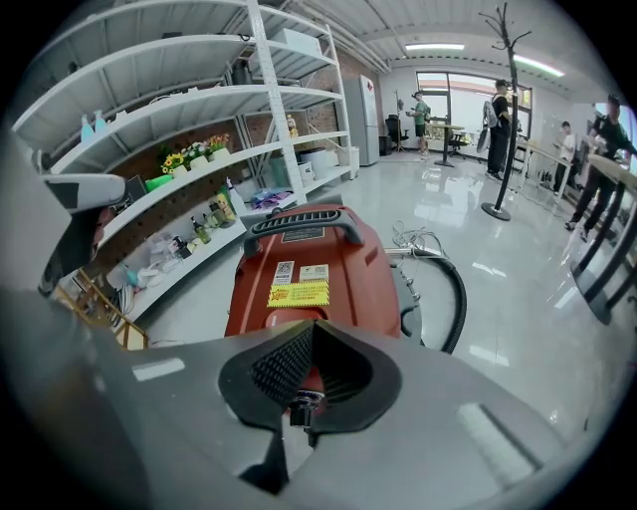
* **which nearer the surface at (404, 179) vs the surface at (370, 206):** the surface at (370, 206)
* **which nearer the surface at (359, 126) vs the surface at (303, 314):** the surface at (303, 314)
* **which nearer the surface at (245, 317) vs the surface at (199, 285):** the surface at (245, 317)
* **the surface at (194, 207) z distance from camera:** 1052 mm
